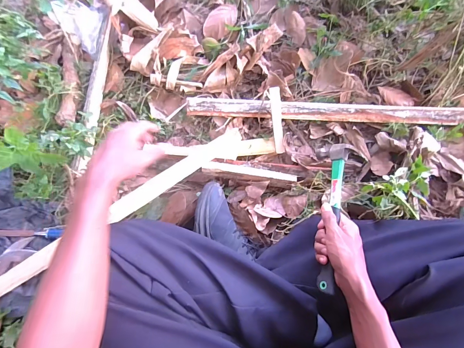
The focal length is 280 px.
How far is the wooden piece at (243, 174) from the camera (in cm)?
62.1
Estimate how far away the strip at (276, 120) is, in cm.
65.9
